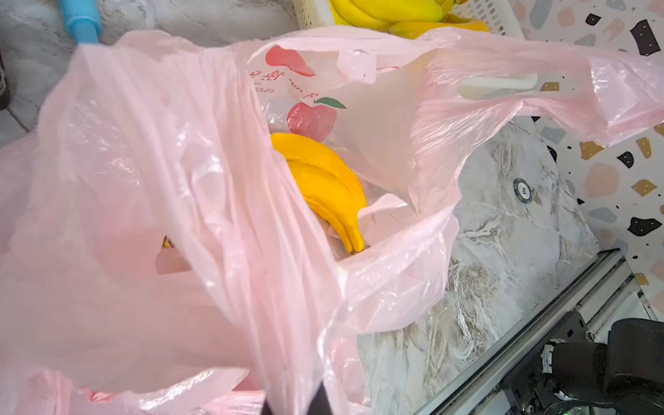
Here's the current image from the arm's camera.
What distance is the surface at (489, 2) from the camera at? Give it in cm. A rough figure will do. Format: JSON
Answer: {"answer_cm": 55}
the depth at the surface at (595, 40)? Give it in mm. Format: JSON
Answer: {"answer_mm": 640}
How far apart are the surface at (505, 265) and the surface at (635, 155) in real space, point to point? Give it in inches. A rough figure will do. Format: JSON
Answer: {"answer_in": 13}
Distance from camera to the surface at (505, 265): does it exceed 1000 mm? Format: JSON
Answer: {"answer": false}
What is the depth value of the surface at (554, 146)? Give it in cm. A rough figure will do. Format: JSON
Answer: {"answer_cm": 73}
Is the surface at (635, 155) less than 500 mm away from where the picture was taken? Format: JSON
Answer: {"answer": false}
